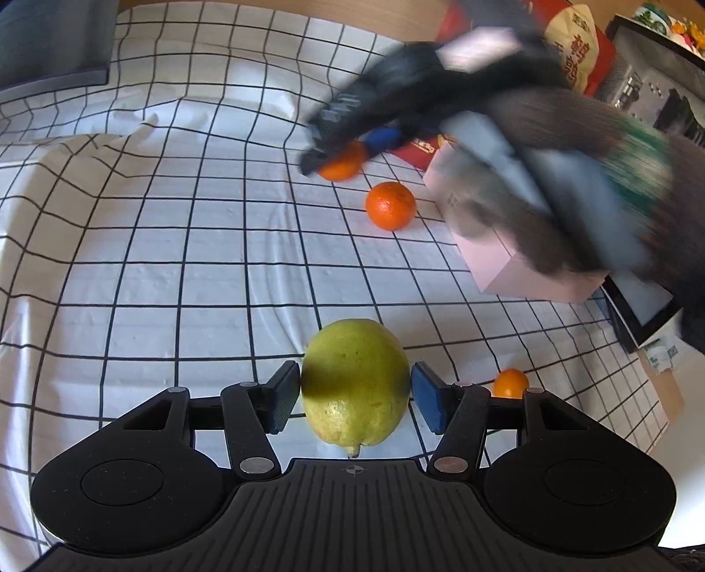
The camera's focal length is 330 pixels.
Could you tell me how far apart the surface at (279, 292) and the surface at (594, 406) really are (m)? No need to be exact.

Roughly 0.33 meters.

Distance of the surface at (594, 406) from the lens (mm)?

258 millimeters from the camera.

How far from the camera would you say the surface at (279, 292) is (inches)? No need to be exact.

I'd say 9 inches.

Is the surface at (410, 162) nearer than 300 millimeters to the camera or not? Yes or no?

No.

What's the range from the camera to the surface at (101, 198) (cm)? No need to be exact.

Its depth is about 23 centimeters.

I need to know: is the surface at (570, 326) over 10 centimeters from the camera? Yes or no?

Yes.

